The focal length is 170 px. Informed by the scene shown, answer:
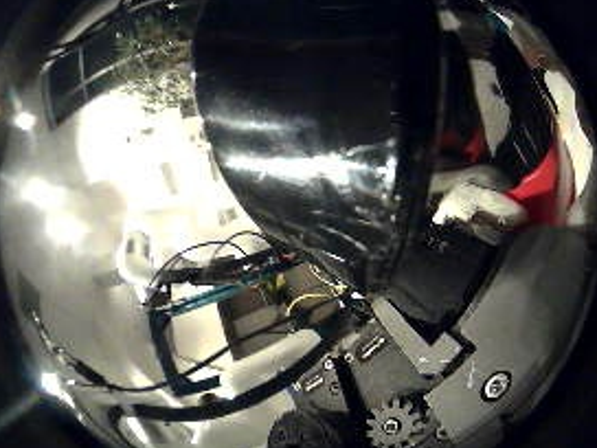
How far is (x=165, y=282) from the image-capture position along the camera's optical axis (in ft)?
1.01

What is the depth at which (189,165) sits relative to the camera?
2.98 metres

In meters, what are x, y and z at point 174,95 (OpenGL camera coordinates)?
(-1.576, 1.574, -1.385)

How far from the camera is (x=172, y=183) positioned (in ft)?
9.84

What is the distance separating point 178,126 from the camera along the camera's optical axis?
90.43 inches

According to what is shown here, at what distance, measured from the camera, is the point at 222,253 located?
388 mm

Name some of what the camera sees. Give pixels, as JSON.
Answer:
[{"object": "bright room floor", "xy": [106, 194]}, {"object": "red bottle", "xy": [545, 178]}]

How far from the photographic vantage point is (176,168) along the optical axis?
2.85 m

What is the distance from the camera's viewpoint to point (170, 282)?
311 millimetres

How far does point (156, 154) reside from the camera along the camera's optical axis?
7.920ft
